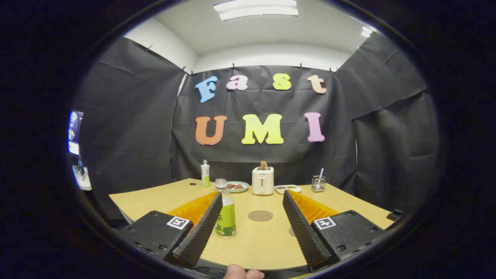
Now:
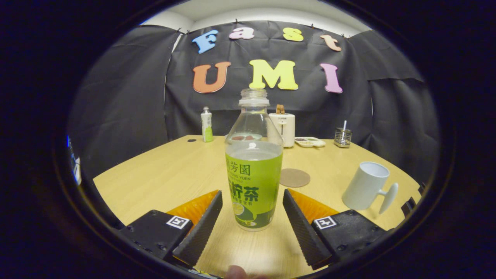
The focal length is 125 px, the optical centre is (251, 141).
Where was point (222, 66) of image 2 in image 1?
[220, 119]
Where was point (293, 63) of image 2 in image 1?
[280, 116]
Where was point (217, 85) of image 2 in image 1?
[215, 138]
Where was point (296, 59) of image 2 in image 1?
[283, 111]
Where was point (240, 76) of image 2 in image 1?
[234, 131]
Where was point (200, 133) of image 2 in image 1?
[199, 179]
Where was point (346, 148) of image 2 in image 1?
[320, 192]
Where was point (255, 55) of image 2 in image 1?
[248, 109]
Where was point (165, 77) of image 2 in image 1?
[171, 122]
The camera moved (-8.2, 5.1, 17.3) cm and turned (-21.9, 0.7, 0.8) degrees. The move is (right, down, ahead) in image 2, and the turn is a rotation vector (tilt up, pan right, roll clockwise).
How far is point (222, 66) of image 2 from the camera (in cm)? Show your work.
Match in image 1: (220, 119)
Lens distortion: too large to triangulate
Estimated depth ≈ 76.6 cm
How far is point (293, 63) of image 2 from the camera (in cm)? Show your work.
Match in image 1: (280, 116)
Lens distortion: too large to triangulate
Estimated depth ≈ 70.7 cm
